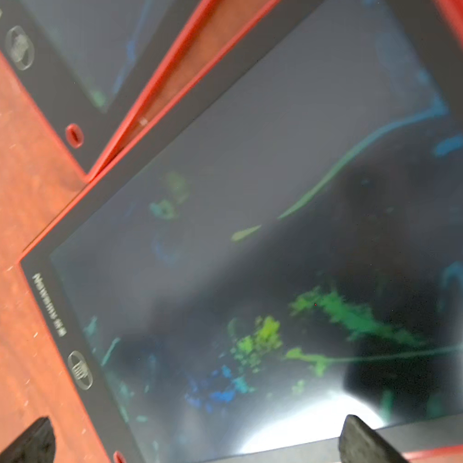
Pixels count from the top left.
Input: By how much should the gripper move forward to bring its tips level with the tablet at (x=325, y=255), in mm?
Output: 31 millimetres
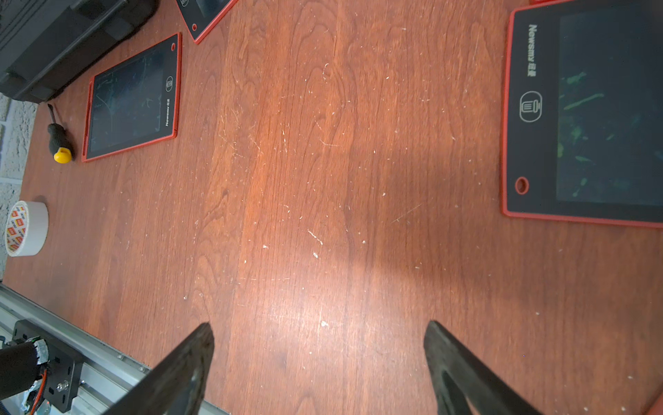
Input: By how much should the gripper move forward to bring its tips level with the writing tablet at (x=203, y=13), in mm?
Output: 304 millimetres
